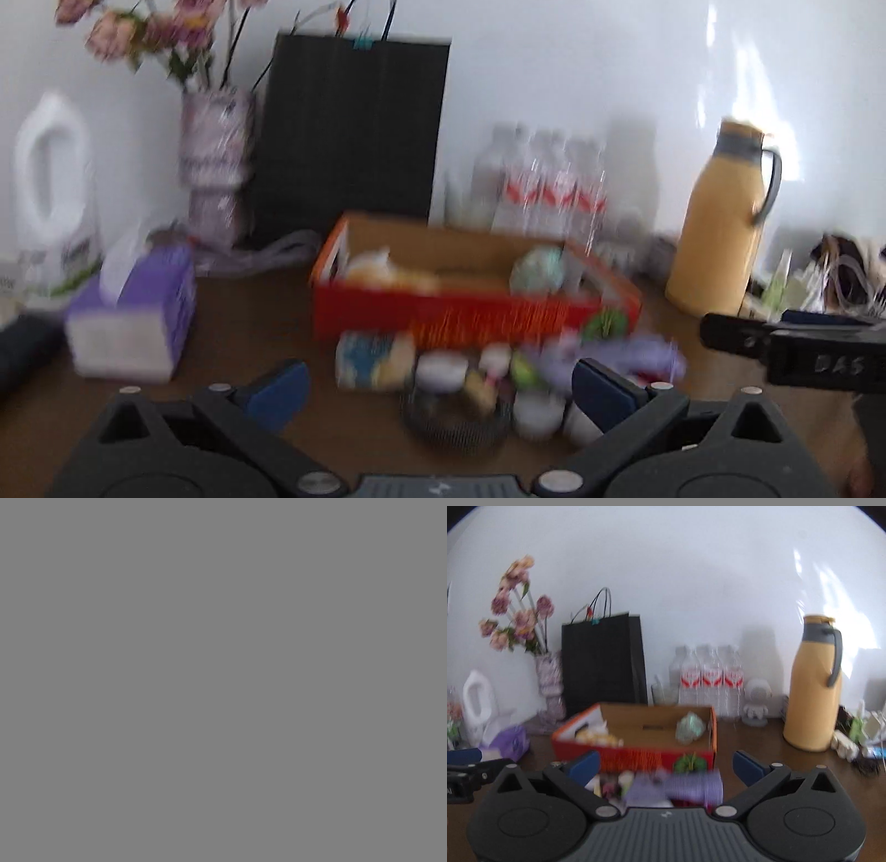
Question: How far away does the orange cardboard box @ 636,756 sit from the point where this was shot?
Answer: 33 centimeters

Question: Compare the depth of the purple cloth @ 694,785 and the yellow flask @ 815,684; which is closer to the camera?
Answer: the purple cloth

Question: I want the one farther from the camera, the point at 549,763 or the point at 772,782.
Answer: the point at 549,763

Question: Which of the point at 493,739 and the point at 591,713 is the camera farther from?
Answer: the point at 591,713

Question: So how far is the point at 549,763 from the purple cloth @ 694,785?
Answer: 33 centimeters

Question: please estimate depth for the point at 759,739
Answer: 46 centimeters

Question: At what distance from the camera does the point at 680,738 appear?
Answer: 46 centimeters

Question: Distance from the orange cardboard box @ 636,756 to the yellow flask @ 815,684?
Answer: 38 centimeters

